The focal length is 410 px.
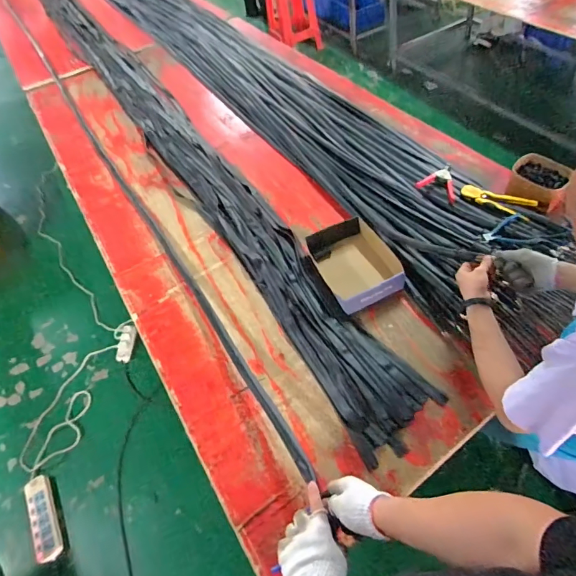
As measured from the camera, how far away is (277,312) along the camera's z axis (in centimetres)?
109.3

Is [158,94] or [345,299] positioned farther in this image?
[158,94]

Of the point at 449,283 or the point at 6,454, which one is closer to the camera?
the point at 449,283

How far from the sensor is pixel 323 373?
966 mm

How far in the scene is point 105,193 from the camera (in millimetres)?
1531

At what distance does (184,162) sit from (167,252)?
45.1 cm

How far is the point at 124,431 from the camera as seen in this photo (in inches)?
70.87

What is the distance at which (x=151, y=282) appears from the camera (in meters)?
1.243

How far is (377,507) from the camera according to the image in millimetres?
646

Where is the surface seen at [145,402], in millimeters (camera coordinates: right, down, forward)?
(-588, 470, 1854)

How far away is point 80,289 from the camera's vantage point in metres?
2.260

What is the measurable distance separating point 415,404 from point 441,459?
0.112 meters

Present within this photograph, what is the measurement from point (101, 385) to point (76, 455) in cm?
27.6

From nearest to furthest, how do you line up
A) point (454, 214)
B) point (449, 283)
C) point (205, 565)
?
point (449, 283)
point (454, 214)
point (205, 565)

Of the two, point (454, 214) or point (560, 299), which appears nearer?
point (560, 299)

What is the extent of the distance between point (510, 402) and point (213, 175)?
1.185 meters

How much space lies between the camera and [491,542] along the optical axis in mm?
480

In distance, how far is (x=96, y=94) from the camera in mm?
1956

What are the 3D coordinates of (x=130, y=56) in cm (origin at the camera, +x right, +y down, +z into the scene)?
(-82.4, -122.1, 216.5)

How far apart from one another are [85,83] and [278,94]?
3.290ft

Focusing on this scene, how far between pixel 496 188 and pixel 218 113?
3.919ft

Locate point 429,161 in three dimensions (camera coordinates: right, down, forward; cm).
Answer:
(46.1, -41.1, 127.5)

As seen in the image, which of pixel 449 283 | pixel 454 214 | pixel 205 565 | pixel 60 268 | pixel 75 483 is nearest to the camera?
pixel 449 283
